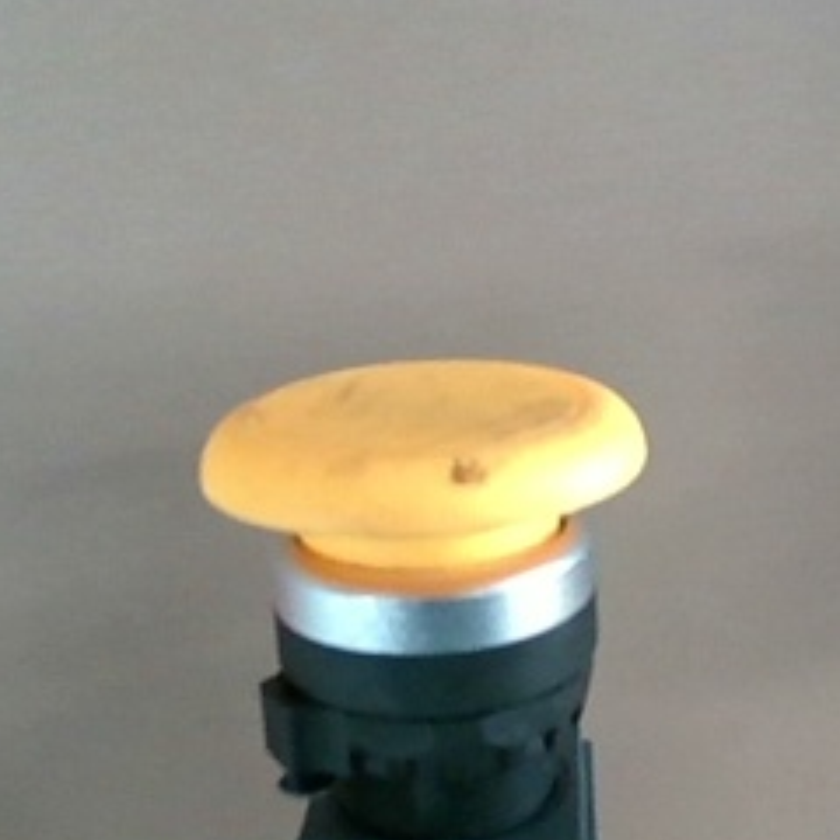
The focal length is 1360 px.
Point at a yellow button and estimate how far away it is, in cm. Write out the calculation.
Location: (386, 463)
Edges: (201, 465), (642, 465)
Span in the image = 642 - 201 = 441 px
True span: about 3.8 cm
Depth = focal length * true span / span in the image = 1360 * 3.8 / 441 = 11.7 cm
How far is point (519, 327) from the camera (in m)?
0.23
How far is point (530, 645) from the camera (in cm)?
11.2
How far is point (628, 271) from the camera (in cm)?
22.9
